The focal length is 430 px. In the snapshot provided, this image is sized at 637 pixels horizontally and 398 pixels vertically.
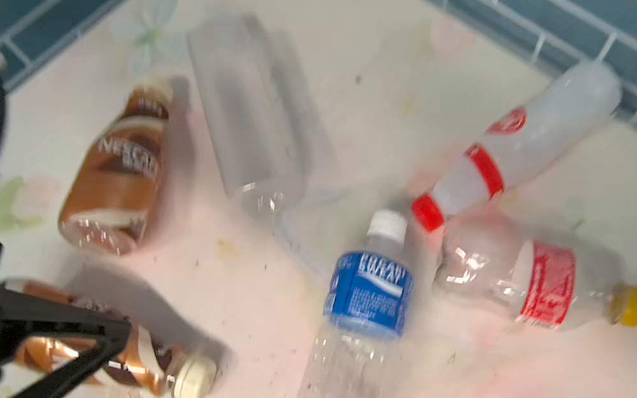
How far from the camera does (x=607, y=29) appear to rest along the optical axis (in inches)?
15.26

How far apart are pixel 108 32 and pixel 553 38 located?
0.485m

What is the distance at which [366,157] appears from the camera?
17.07 inches

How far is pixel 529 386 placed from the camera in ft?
1.058

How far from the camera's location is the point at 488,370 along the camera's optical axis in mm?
332

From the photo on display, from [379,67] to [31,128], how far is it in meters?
0.360

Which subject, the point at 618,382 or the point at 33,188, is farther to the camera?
the point at 33,188

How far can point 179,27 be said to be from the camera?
0.533 metres

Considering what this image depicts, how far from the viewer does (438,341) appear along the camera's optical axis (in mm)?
348

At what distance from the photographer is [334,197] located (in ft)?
1.372

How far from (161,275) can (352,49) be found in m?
0.293

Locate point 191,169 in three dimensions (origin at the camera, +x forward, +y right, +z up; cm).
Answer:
(45.1, -11.9, 2.4)

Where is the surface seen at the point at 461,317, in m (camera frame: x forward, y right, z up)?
(0.354, 0.126, -0.097)

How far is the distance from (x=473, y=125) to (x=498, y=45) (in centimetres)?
11.1

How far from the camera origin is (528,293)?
0.298 m

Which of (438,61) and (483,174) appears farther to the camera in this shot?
(438,61)

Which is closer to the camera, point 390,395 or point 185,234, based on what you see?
point 390,395

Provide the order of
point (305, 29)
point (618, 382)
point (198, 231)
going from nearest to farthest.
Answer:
point (618, 382) → point (198, 231) → point (305, 29)

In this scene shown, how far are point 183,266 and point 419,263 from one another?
0.213 m

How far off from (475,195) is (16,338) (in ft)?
1.037

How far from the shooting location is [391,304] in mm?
311

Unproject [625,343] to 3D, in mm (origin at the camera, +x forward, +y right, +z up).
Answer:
(325, 263, -115)

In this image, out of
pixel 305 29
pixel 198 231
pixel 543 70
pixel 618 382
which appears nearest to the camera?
pixel 618 382
